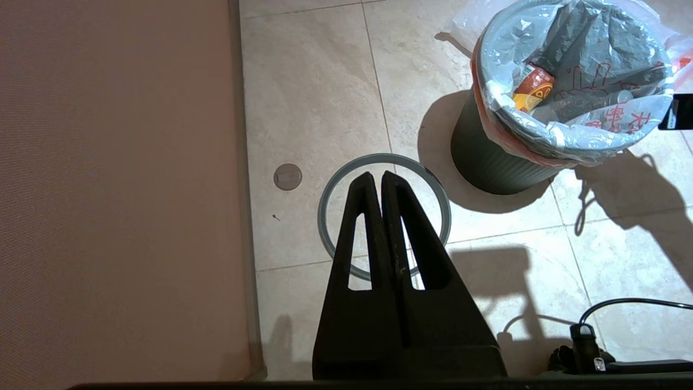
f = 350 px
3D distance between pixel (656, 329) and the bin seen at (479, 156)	44.1 centimeters
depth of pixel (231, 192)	60.9 centimeters
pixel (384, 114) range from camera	76.4 centimeters
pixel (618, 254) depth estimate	65.4 centimeters
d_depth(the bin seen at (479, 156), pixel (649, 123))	16.9 centimeters
